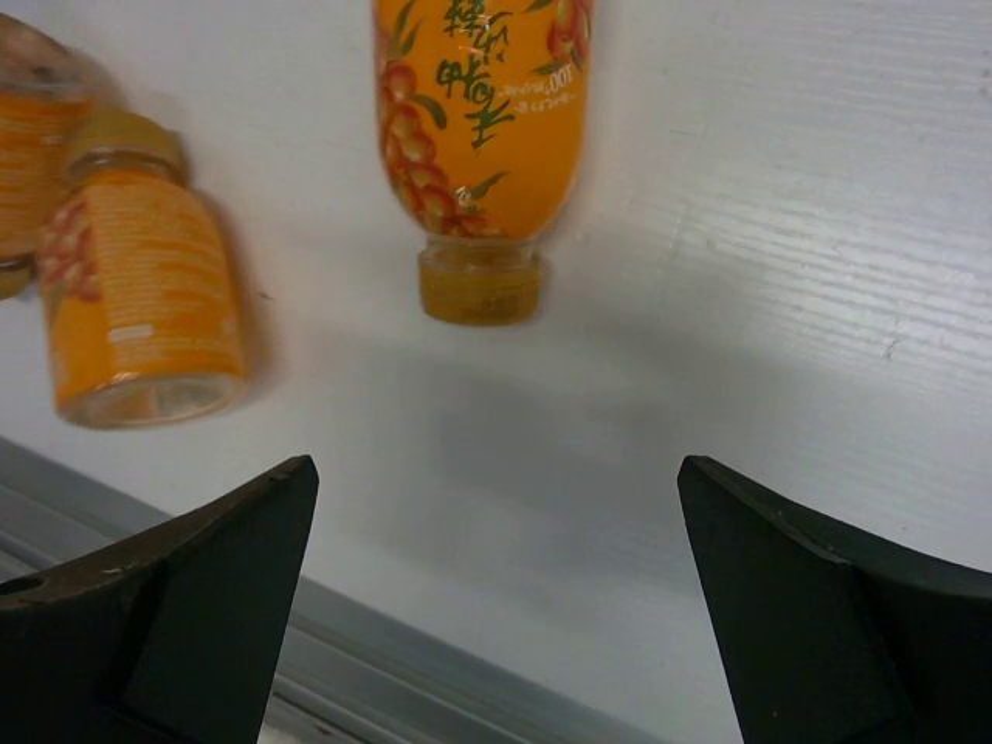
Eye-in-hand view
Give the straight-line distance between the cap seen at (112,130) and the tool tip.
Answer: 20.7 centimetres
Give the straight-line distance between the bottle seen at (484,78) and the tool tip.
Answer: 10.3 centimetres
